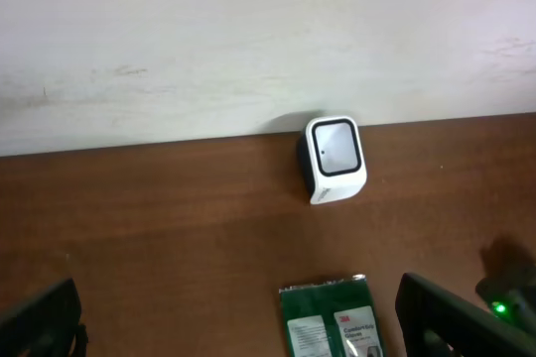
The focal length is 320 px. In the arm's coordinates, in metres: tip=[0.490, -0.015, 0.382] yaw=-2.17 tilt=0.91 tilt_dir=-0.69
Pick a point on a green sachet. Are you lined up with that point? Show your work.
Green sachet: at (331, 321)
Going straight down, the gripper lands at: (205, 324)
Offset right in the image ≈ 0.181 m
Offset up in the image ≈ 0.006 m
Image right, in the arm's axes = (cos(yaw), sin(yaw)) = (cos(-2.17), sin(-2.17)) = (-0.564, -0.826)
Image up, in the arm's axes = (-sin(yaw), cos(yaw)) = (0.826, -0.564)
Move = offset right * image right + offset up * image up = 0.181 * (-0.564, -0.826) + 0.006 * (0.826, -0.564) = (-0.097, -0.153) m
New position = tip + move = (0.490, -0.015) + (-0.097, -0.153) = (0.393, -0.168) m
Distance to move = sqrt((-0.097)^2 + (-0.153)^2) = 0.181 m
Lined up (within 0.02 m)? 0.181 >= 0.02, so no
